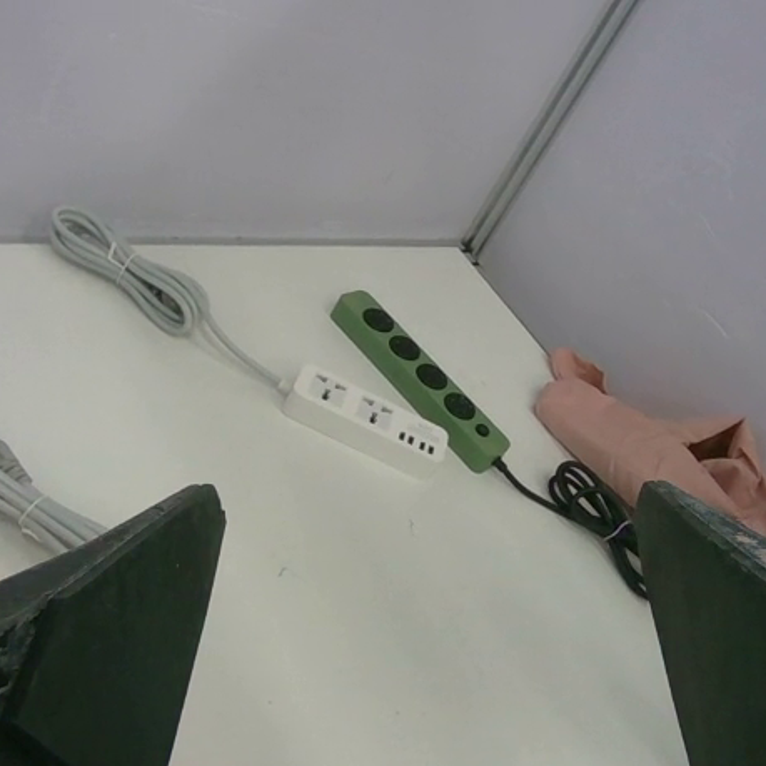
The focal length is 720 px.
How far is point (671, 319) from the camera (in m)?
0.92
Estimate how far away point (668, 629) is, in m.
0.13
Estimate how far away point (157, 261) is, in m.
0.74
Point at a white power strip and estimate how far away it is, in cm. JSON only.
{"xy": [334, 408], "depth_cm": 66.6}
